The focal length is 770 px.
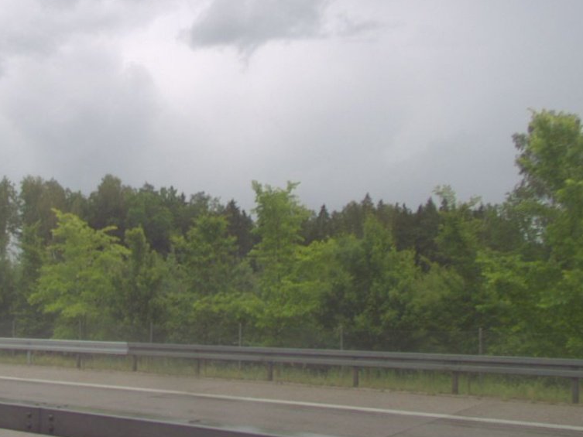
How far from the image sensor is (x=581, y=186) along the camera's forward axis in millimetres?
17355

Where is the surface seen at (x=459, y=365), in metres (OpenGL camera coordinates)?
(3.08, -2.74, -15.62)

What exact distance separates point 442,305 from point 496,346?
4.72ft

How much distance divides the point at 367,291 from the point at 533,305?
3.96 m

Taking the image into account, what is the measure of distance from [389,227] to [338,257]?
1.47 metres

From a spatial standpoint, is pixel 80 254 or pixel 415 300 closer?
pixel 415 300

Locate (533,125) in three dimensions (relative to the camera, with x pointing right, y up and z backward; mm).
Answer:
(5098, 1906, -18938)

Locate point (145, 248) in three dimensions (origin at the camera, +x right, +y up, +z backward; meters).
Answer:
(-4.55, -0.88, -24.02)

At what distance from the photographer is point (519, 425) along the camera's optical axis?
478 inches

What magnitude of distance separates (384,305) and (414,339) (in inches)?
48.3

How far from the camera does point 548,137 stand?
1827cm

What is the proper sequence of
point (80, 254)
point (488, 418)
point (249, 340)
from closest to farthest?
point (488, 418) < point (249, 340) < point (80, 254)

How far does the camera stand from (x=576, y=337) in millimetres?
18425

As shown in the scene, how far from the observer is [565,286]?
62.2 ft

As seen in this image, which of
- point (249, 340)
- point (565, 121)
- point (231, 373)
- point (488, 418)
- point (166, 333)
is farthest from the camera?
point (166, 333)

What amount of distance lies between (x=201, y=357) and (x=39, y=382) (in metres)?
3.91

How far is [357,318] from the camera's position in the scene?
67.9 feet

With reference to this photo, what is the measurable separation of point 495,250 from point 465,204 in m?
1.24

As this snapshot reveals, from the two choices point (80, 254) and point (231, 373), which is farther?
point (80, 254)

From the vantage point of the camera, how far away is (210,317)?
73.1 ft

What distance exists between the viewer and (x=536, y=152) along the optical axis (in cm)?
1911

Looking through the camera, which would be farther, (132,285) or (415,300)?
(132,285)

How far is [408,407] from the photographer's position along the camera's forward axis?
13.3m
